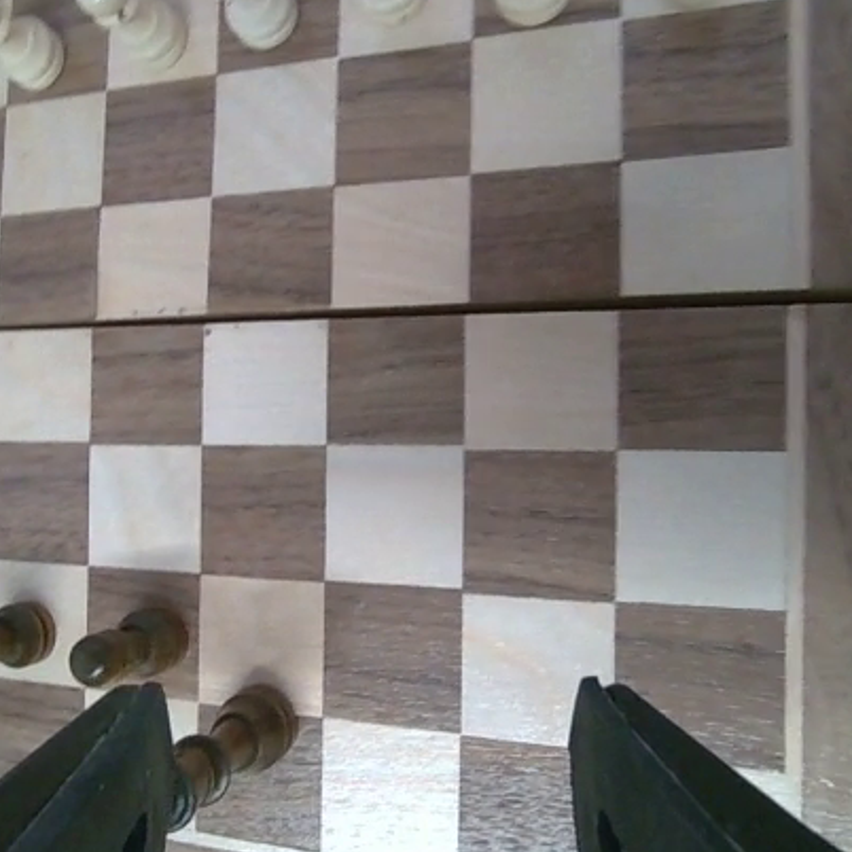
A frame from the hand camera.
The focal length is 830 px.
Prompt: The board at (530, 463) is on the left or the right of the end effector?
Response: Right

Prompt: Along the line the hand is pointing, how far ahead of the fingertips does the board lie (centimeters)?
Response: 8.0 cm

